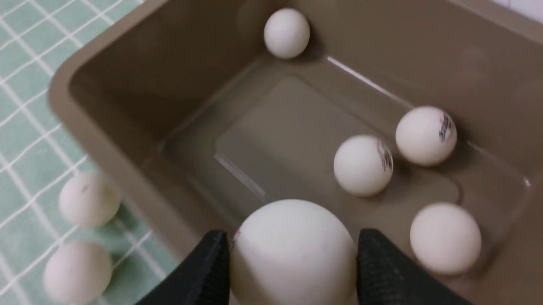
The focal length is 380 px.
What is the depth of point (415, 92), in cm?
31.7
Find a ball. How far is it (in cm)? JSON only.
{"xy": [293, 256], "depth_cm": 9.9}
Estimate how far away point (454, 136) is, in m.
0.276
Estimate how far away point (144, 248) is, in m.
0.281
